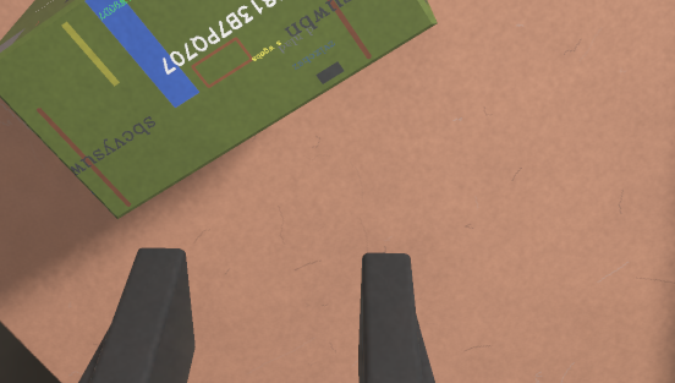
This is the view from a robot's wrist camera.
The straight-line distance between the surface at column 192, row 219 and the surface at column 67, row 121 is 6.8 cm.
The box at column 208, row 25 is at a depth of 13.1 cm.
Comparing the surface at column 477, row 198 and the surface at column 162, row 171, the smaller distance from the camera belongs to the surface at column 162, row 171.
Measured in 3D, the distance from the surface at column 599, row 32 to the box at column 208, row 25 is 9.6 cm.
From the lens, the surface at column 119, row 114 is about 13.9 cm away.
The offset in depth of the surface at column 599, row 32 relative to the surface at column 279, row 114 is 4.2 cm.
Of the surface at column 67, row 121 and the surface at column 192, row 219, the one in front from the camera's view is the surface at column 67, row 121.
